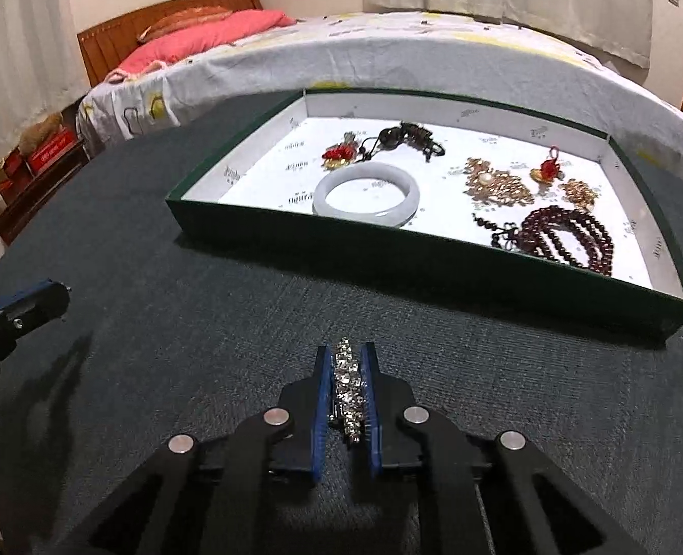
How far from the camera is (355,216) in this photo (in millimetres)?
188

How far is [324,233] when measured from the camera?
148mm

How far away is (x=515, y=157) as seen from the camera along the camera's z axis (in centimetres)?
22.5

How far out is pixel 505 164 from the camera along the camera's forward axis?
0.220m

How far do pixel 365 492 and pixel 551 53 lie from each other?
25.73 inches

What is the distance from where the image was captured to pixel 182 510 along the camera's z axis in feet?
0.146

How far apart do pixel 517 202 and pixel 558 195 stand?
4.3cm

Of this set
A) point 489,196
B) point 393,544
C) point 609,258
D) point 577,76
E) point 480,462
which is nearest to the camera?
point 480,462

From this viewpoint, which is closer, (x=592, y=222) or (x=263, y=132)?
(x=592, y=222)

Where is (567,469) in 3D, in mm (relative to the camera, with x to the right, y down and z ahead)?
(92, 78, 84)

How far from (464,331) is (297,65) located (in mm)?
570

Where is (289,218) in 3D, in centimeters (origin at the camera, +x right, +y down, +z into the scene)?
(-2.5, -2.8, 14.8)

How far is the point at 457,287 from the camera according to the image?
141 mm

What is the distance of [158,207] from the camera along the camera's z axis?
9.49 inches

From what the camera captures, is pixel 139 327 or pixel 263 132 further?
pixel 263 132

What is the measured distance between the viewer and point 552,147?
0.763 ft

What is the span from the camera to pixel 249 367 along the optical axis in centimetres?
13.6

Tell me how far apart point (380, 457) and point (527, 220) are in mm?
162

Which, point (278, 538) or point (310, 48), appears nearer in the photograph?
point (278, 538)

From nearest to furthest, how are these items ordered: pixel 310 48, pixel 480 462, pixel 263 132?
pixel 480 462 → pixel 263 132 → pixel 310 48

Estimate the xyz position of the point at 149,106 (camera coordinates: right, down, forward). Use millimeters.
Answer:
(-561, -497, 684)

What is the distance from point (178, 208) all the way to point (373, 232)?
130 mm

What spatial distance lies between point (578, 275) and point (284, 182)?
7.99 inches
